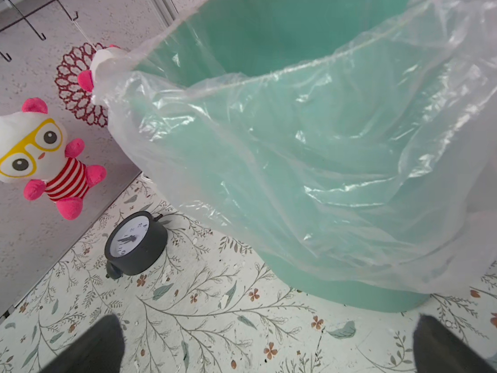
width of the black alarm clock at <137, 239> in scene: 9.9cm.
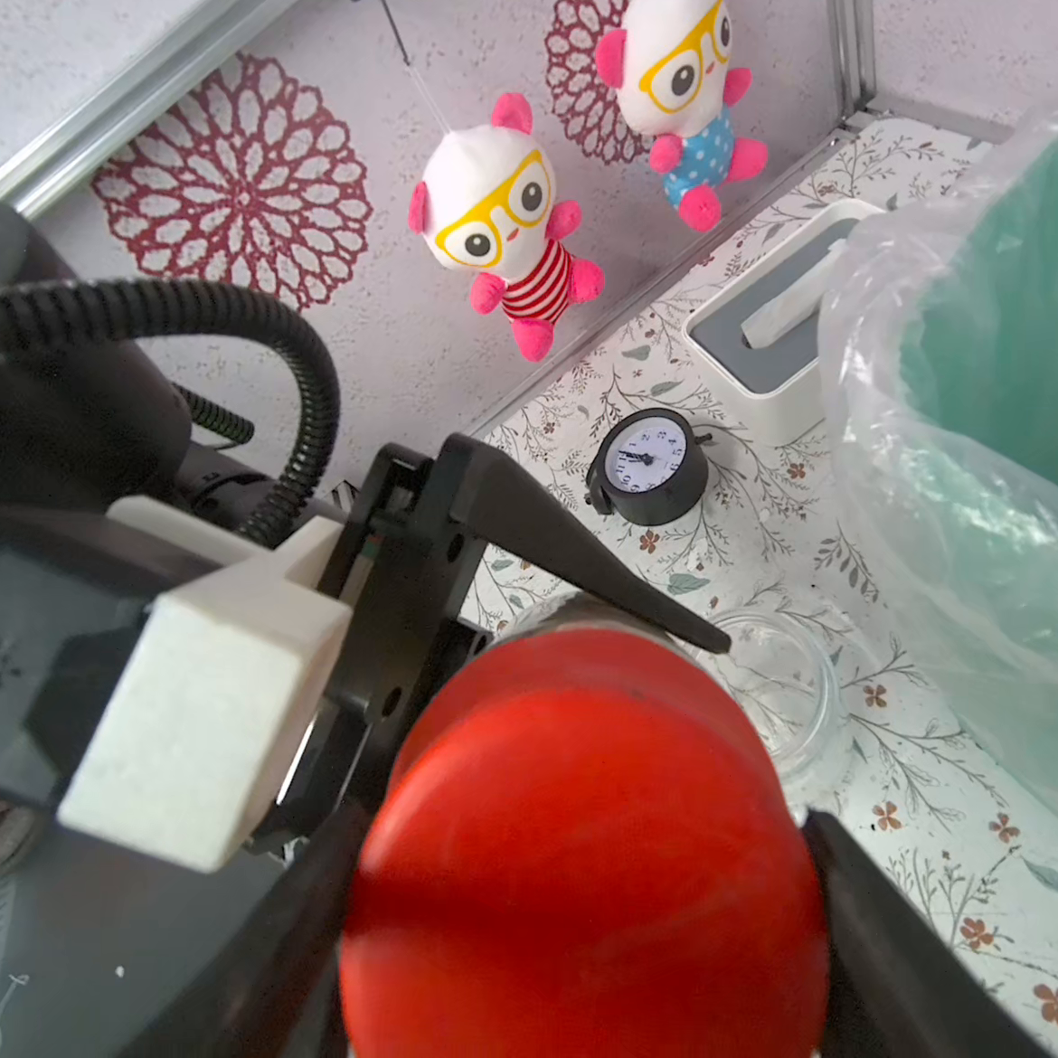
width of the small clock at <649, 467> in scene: 9.5cm.
